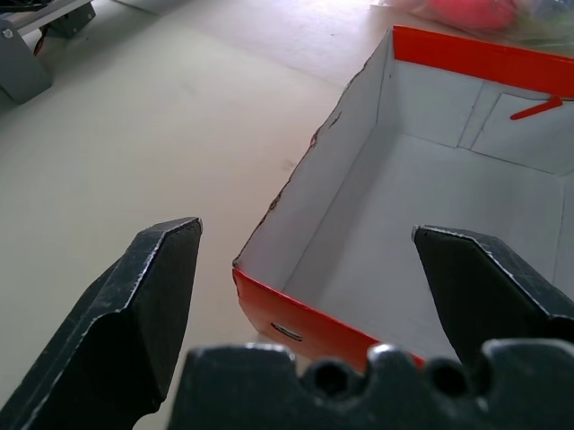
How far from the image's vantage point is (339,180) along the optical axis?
254mm

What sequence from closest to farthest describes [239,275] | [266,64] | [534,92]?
[239,275] → [534,92] → [266,64]

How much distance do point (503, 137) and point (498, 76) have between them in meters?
0.049

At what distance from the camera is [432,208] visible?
247mm

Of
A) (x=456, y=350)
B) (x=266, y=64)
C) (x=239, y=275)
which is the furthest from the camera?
(x=266, y=64)

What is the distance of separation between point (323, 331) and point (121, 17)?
0.448 meters

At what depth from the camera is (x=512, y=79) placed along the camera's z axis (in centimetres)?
22.1

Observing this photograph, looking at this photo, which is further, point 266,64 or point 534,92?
point 266,64

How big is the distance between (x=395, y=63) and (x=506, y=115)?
84 mm

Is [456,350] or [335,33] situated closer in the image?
[456,350]

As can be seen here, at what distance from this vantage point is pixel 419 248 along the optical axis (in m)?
0.102

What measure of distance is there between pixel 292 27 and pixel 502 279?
389 mm

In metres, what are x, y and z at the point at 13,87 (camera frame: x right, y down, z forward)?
(-0.247, -0.116, 0.320)

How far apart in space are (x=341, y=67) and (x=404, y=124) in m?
0.096

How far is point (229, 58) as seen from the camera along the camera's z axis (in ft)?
1.175

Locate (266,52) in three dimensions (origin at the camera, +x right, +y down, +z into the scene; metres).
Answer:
(-0.017, -0.165, 0.361)

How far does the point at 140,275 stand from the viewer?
0.208 feet

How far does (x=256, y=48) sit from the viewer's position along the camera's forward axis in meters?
0.367

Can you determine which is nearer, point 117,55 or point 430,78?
point 430,78

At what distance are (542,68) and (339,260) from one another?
0.541ft

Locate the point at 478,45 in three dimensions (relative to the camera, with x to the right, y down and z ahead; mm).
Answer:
(119, -103, 215)

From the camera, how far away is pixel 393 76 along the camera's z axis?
0.262 meters

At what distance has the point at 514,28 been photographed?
0.333 metres
